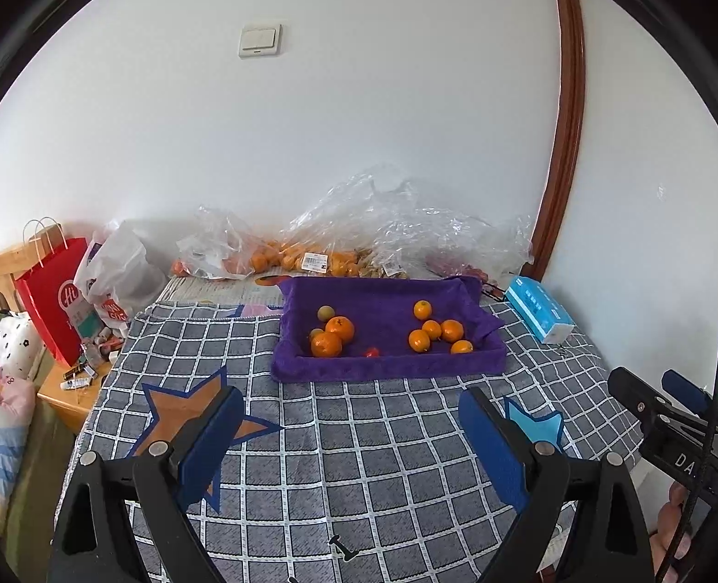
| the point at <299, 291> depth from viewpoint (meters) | 0.476 |
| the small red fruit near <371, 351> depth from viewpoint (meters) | 0.384 |
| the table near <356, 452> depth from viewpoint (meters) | 0.270 |
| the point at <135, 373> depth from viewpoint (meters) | 0.300 |
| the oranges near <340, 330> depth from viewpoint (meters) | 0.398 |
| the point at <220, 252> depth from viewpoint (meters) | 0.439 |
